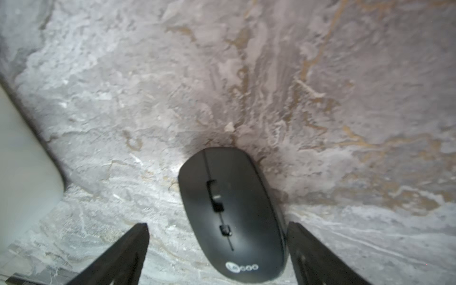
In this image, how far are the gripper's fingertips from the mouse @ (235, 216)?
0.6 in
